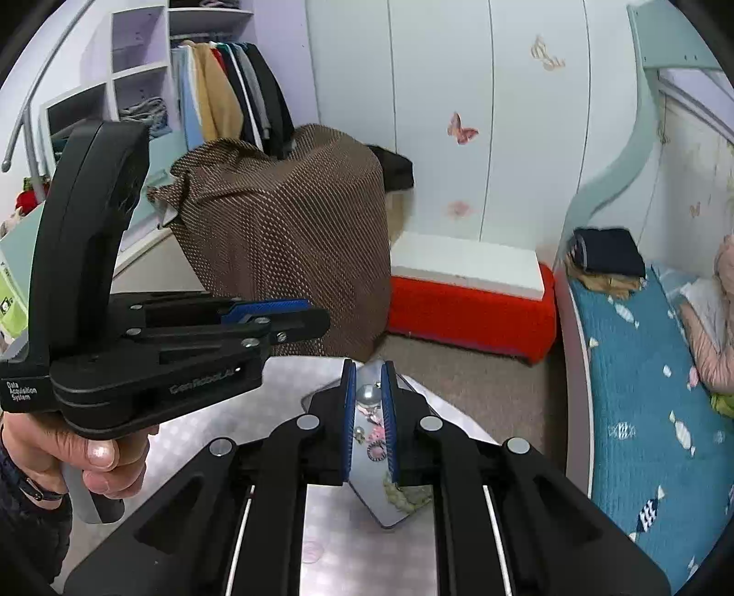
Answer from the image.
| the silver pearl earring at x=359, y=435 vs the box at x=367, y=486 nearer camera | The box |
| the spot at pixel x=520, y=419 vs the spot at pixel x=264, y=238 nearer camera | The spot at pixel x=264, y=238 |
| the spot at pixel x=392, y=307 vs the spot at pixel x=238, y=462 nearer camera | The spot at pixel x=238, y=462 |
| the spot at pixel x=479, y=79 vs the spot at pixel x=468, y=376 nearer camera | The spot at pixel x=479, y=79 |
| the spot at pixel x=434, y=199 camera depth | 117cm |
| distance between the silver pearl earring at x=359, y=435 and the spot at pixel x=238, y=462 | 24cm |
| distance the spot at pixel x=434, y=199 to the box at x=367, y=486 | 117cm |
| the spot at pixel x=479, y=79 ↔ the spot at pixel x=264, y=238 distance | 97cm |
